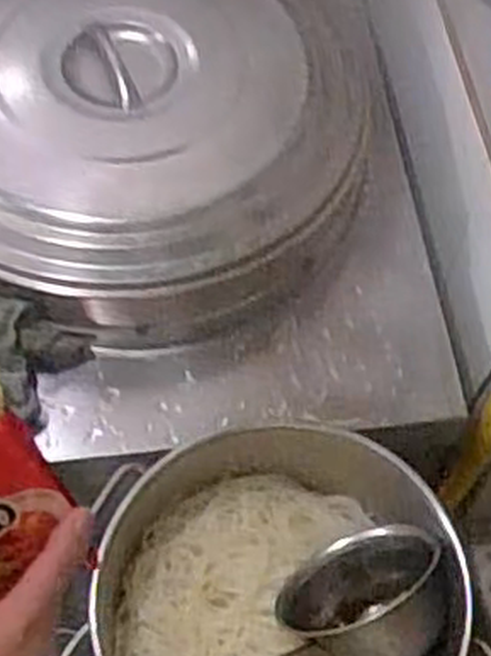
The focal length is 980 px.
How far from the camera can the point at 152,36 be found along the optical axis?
95.0cm

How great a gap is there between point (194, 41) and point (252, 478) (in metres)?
0.424

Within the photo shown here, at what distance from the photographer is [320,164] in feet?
3.113

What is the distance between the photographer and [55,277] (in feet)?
2.795

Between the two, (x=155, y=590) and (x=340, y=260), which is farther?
(x=340, y=260)

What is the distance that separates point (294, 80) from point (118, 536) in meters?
0.471

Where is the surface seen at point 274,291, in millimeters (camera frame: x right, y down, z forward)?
(27, -34, 909)

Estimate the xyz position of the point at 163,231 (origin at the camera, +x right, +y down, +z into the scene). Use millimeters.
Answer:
(-71, -84, 864)

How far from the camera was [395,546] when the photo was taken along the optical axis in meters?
0.873

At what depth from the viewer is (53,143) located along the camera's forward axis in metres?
0.915

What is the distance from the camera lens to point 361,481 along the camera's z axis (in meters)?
0.920

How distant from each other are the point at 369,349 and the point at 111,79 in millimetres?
348

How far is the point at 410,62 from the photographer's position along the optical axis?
105.6 centimetres

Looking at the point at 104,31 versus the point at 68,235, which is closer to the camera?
the point at 68,235

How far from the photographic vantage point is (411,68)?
3.465 ft

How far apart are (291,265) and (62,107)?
0.843 feet

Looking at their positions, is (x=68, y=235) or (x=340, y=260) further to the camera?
(x=340, y=260)

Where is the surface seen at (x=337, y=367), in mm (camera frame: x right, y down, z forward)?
(87, 38, 920)

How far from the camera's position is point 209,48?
0.957m

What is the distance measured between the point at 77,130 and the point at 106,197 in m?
0.078

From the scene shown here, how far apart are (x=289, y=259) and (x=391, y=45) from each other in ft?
1.031
